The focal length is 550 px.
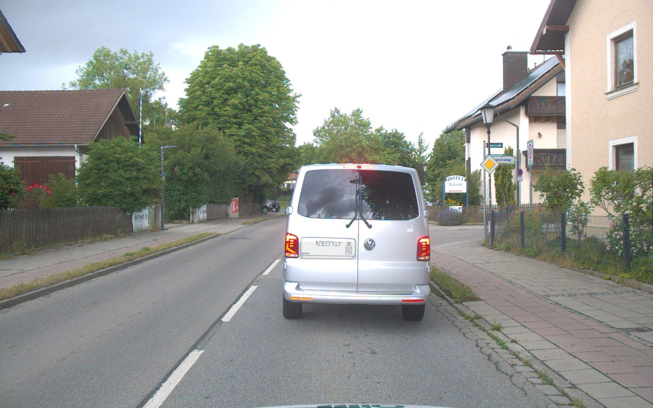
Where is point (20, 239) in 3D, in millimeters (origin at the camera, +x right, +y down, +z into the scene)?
(-7805, 927, 13750)

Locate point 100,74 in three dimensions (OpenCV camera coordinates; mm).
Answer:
(-18089, -9378, 43018)

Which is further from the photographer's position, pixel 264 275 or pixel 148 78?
pixel 148 78

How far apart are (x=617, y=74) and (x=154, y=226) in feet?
64.0

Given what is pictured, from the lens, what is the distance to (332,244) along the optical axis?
21.2 feet

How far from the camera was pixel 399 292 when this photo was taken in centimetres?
643

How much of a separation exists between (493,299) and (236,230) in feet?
69.0

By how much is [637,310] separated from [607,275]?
2798 mm

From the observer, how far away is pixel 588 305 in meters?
7.75

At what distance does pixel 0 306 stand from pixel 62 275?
261cm

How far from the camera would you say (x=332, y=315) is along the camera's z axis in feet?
22.7

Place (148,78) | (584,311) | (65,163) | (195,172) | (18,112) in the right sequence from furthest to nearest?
(148,78)
(18,112)
(65,163)
(195,172)
(584,311)

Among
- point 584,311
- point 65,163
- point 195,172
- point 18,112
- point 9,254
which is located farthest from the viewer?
point 18,112

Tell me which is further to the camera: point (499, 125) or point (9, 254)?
point (499, 125)

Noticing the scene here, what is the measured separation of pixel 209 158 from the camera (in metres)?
34.8

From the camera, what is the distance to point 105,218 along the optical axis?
19.2m

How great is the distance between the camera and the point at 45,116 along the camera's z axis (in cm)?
3722

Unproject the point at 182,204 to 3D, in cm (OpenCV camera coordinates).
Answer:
(-897, 20, 3289)

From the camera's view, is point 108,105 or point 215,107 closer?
point 108,105

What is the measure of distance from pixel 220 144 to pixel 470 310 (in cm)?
3039

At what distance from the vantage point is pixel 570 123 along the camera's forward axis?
682 inches

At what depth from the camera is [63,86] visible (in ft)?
148

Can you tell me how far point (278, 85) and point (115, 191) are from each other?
29948mm
